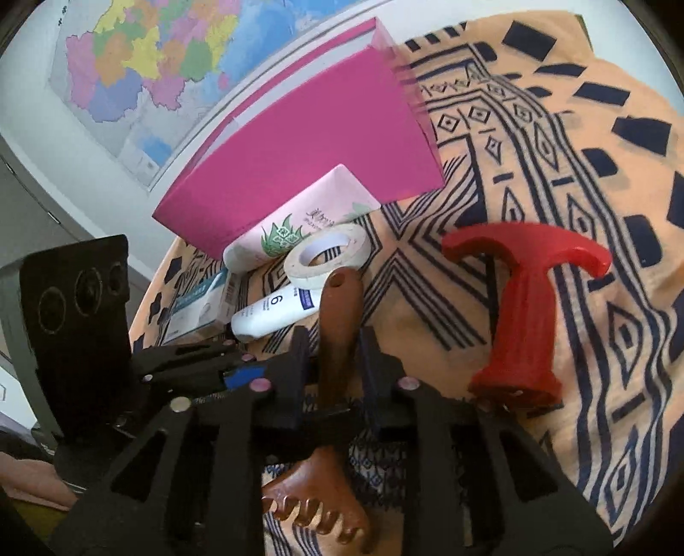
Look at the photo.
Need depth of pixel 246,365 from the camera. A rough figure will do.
5 inches
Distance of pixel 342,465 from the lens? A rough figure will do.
4 inches
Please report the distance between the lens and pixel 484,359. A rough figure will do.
4 inches
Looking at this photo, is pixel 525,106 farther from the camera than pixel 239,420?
Yes
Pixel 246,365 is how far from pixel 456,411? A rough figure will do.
4 inches
